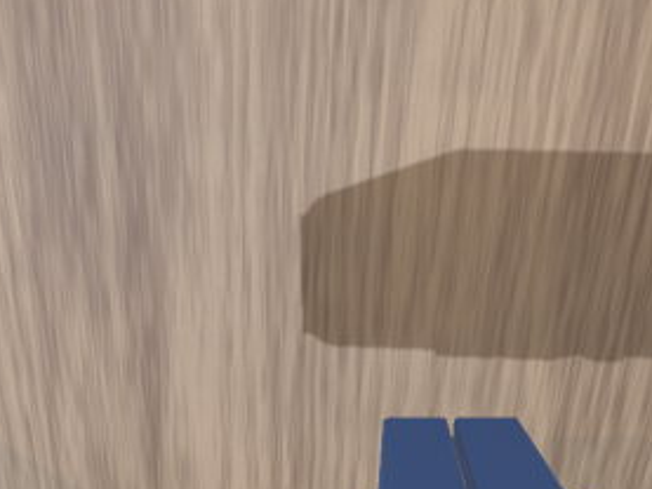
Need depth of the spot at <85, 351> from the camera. 13.8 cm
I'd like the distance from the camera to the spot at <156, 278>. 13.2 cm
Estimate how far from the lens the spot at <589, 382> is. 13.6 cm
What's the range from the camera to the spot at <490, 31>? 11.5 cm
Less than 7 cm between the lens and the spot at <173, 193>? no
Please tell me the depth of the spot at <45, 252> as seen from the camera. 13.1 cm
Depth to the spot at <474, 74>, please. 11.7 cm
